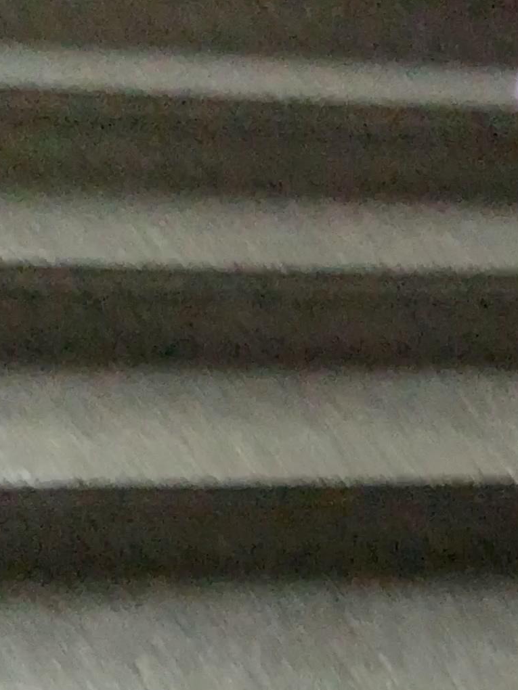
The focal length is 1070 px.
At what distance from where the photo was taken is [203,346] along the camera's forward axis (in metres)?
1.53

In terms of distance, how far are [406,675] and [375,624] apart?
0.32ft

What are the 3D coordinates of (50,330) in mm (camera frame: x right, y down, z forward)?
(-285, -19, 1494)

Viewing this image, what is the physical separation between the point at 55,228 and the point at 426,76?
718mm

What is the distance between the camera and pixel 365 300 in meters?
1.54

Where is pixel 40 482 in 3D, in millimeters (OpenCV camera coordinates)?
(-265, 167, 1303)

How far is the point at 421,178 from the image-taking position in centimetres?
171

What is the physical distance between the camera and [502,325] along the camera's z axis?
1587 millimetres

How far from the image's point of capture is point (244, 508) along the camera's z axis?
1.34 m

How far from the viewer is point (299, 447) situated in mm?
1368

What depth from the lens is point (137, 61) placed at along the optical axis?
1793 mm

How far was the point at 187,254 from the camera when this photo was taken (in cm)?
153

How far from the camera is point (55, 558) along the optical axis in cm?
132

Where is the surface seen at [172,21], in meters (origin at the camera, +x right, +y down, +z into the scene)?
(-0.15, -0.56, 1.92)
